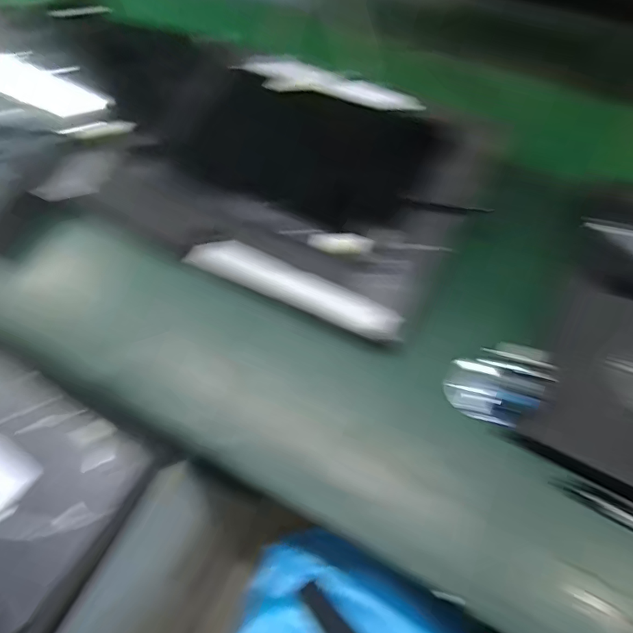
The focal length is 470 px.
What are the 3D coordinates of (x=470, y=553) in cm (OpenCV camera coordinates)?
(13.2, 20.3, 39.9)

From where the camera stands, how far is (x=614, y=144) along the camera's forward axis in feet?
2.296

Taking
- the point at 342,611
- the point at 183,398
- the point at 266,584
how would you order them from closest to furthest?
the point at 183,398 → the point at 342,611 → the point at 266,584

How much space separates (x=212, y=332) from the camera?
403 millimetres

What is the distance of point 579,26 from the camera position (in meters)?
0.691

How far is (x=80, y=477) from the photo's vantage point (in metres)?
0.465

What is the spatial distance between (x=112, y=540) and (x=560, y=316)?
1.502 feet

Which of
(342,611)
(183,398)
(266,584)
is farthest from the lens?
(266,584)

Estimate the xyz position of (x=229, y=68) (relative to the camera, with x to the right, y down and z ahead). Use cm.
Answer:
(-9.1, -26.1, 49.2)

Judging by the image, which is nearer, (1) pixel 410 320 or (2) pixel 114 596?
(1) pixel 410 320

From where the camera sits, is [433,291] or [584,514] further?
[584,514]

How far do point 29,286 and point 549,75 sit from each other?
0.784 meters

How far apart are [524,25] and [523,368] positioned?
636 mm

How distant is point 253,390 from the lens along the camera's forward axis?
38.9 cm

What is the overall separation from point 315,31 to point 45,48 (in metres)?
0.304

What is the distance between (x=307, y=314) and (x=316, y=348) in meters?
0.030

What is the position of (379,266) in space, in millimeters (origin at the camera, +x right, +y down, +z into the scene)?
(54, -43, 397)

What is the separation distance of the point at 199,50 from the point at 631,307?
486mm

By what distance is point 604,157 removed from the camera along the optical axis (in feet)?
2.331

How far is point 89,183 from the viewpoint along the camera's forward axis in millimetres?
461

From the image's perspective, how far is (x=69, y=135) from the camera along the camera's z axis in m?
0.465

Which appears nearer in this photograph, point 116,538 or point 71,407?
point 116,538

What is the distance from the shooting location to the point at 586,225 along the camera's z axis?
0.391 metres
